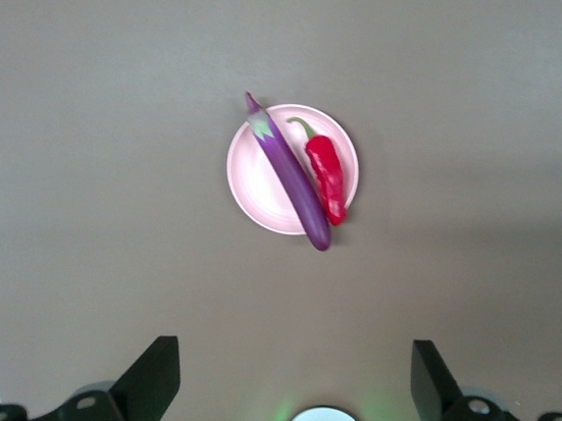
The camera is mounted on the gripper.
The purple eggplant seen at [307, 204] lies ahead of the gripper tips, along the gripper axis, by 0.420 metres.
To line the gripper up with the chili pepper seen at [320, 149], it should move 0.010 metres to the right and 0.120 metres up.
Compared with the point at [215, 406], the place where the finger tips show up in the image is higher.
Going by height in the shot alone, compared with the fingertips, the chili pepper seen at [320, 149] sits higher.
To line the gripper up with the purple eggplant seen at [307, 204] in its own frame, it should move 0.009 metres to the left and 0.040 metres up.
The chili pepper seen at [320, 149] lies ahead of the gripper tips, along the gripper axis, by 0.421 metres.
